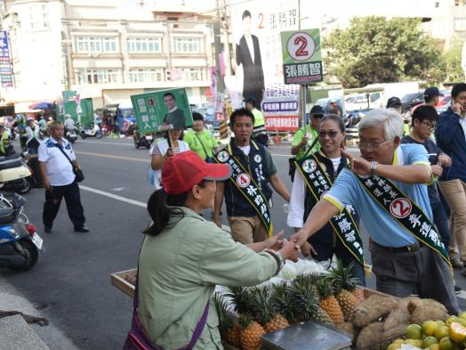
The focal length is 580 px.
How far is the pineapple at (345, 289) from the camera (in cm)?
368.8
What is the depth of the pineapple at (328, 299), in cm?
348.6
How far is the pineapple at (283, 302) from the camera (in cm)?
335.4
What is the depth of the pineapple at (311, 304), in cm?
333.2
